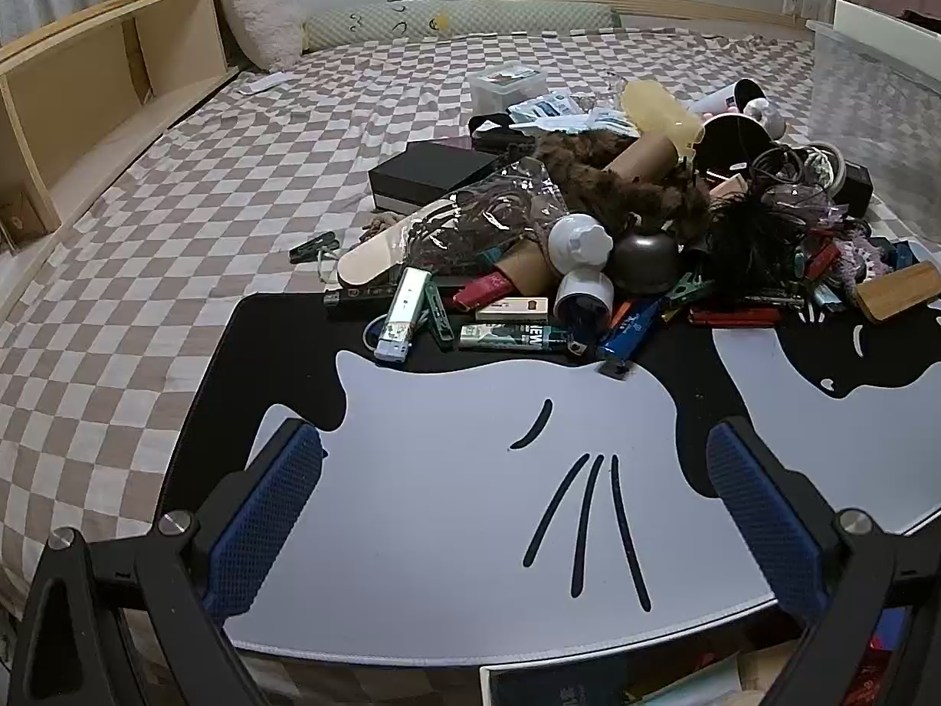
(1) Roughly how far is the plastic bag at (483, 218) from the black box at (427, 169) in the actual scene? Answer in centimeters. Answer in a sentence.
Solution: The plastic bag at (483, 218) and the black box at (427, 169) are 14.0 cm apart.
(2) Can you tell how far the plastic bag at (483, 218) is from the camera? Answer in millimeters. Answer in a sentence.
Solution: Measured from the camera, the plastic bag at (483, 218) is 381 mm away.
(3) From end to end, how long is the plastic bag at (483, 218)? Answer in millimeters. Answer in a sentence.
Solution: The physical length of the plastic bag at (483, 218) comes to roughly 140 mm.
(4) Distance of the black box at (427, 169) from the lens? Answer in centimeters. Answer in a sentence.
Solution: In camera coordinates, the black box at (427, 169) has a depth of 48.4 cm.
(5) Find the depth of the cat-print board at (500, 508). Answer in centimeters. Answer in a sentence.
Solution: The camera is separated from the cat-print board at (500, 508) by 24.1 cm.
